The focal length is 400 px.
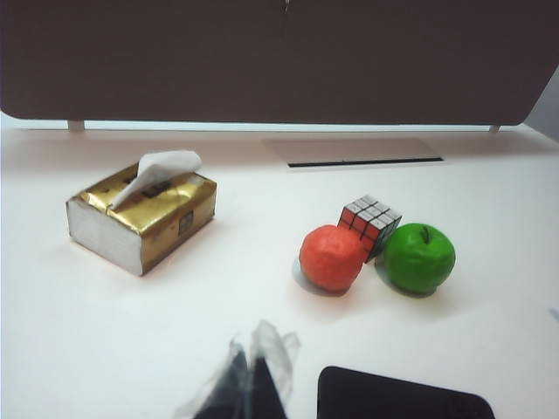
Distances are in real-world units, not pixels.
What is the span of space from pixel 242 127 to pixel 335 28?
244 millimetres

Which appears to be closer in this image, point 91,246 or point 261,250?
point 91,246

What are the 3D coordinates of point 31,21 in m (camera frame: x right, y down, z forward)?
(-0.326, -0.242, 0.505)

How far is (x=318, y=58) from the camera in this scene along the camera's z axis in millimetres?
714

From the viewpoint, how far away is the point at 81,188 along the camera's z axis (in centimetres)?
51.6

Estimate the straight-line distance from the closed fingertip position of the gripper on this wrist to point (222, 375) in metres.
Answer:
0.277

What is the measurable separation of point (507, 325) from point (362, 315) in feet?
0.606

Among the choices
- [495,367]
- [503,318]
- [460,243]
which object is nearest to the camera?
[495,367]

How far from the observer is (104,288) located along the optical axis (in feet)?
1.298

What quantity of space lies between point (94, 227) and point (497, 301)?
48.6 centimetres

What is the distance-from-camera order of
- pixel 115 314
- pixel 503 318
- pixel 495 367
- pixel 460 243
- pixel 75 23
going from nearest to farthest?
pixel 115 314, pixel 495 367, pixel 503 318, pixel 75 23, pixel 460 243

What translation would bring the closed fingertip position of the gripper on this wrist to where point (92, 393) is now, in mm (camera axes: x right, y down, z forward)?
(-143, 105, 217)

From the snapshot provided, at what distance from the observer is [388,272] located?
48.0cm

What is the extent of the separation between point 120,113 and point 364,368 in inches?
20.36

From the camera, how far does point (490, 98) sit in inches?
38.52

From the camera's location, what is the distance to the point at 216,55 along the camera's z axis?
2.079ft

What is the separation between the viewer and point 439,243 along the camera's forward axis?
18.23 inches

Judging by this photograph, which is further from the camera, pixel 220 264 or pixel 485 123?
pixel 485 123

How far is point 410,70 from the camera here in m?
0.819

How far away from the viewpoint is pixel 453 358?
0.417 metres

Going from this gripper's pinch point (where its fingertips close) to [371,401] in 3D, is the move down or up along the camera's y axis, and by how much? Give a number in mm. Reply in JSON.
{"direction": "down", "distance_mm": 128}

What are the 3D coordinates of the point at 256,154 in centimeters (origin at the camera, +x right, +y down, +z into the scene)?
(-5.3, -9.7, 69.0)

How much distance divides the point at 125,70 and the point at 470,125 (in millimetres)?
819

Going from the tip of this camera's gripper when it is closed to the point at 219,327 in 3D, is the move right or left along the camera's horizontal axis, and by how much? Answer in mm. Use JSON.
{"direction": "left", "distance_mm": 56}

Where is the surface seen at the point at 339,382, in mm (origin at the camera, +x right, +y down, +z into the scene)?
(47, 153, 354)

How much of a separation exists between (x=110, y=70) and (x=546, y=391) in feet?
2.225

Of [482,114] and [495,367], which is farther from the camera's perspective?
[482,114]
